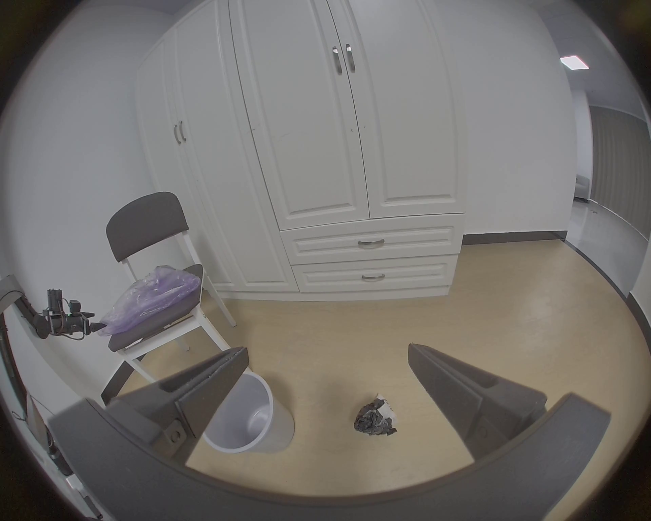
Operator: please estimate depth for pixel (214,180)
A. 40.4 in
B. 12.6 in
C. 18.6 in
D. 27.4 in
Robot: D
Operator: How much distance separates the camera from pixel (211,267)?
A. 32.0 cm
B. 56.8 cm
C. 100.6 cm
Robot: C
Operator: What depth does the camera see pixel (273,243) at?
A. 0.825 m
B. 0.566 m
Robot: A
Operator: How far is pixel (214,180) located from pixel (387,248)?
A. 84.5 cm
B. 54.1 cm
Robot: A
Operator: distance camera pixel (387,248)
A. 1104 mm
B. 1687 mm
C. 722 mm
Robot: C
